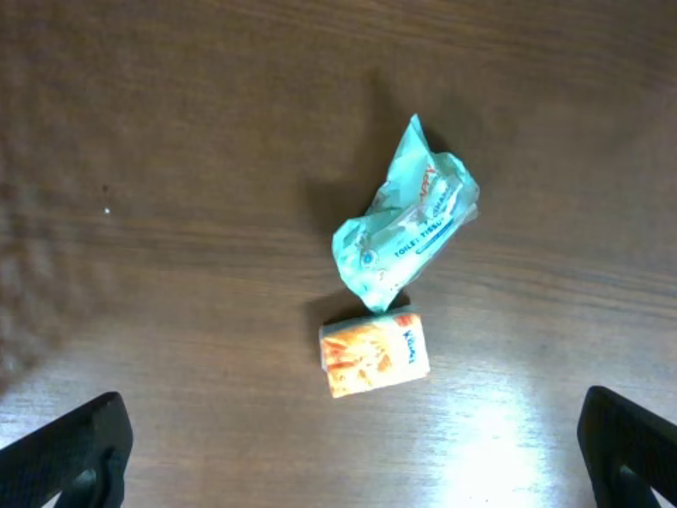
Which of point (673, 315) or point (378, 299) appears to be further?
point (673, 315)

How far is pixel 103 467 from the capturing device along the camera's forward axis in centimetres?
8.8

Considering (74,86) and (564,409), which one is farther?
(564,409)

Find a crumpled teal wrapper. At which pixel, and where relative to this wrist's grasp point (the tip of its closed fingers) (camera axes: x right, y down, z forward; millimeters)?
[408, 232], offset (42, -48, 197)

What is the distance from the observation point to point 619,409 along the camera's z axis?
0.268ft

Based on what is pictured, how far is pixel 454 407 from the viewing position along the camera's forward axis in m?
0.377

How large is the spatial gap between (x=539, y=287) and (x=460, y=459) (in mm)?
165

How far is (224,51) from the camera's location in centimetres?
29.9

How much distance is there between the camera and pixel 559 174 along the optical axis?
334 millimetres

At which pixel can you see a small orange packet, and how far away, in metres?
[374,357], 0.332 metres

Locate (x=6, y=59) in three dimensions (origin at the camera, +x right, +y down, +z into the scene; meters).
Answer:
(-0.206, -0.121, 0.292)

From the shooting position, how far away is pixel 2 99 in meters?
0.297

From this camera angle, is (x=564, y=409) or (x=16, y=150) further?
(x=564, y=409)

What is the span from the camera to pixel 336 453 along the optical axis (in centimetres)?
38.0

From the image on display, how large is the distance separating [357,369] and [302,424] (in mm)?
78

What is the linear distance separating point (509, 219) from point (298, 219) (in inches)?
6.23

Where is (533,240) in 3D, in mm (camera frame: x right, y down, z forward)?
(151, -10, 346)

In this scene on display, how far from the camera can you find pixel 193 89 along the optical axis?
0.994ft

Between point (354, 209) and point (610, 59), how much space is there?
0.694 ft
